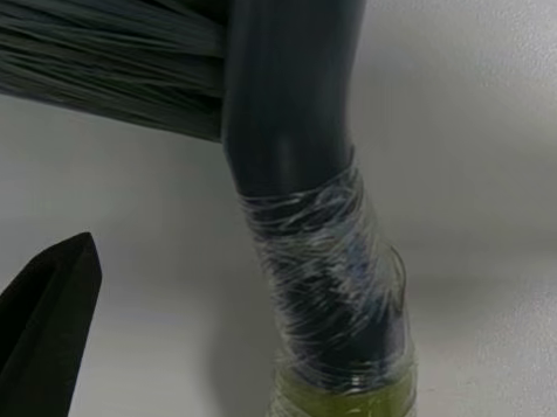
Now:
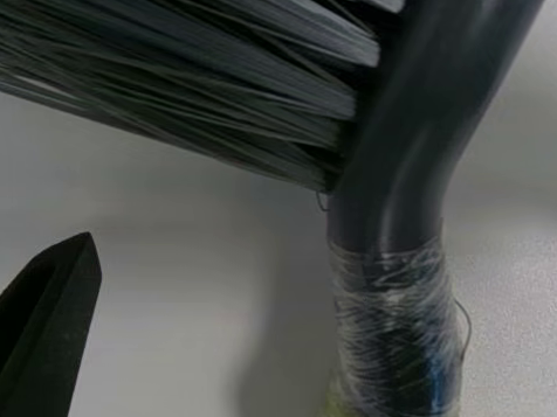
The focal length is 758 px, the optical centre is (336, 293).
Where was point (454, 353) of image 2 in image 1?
[388, 301]
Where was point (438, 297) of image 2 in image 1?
[358, 240]
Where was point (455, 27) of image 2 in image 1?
out of view
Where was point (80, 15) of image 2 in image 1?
out of view
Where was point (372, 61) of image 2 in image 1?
out of view
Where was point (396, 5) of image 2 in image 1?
out of view
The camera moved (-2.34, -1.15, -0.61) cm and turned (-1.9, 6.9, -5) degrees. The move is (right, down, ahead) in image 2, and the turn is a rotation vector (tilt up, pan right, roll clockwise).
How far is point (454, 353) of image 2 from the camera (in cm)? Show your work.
Match in image 1: (388, 301)
Lens distortion: small
Without the rotation = (388, 301) rotated by (1.9, -6.9, 5) degrees = (297, 276)
Shift in x = 297 − 454 = -157 px
Pixels from centre = 297 − 336 = -39 px
Depth = (focal length × move right − pixels from centre × move ahead) / shift = (758 × (-2.34) − (-39) × (-0.61)) / (-157) = (-1773.72 − 23.79) / (-157) = -1797.51 / (-157) = 11.4 cm
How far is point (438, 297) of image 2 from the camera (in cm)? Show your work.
Match in image 1: (358, 240)
Lens distortion: small
Without the rotation = (358, 240) rotated by (1.9, -6.9, 5) degrees = (272, 213)
Shift in x = 272 − 438 = -166 px
Pixels from centre = 272 − 336 = -64 px
Depth = (focal length × move right − pixels from centre × move ahead) / shift = (758 × (-2.34) − (-64) × (-0.61)) / (-166) = (-1773.72 − 39.04) / (-166) = -1812.76 / (-166) = 10.9 cm
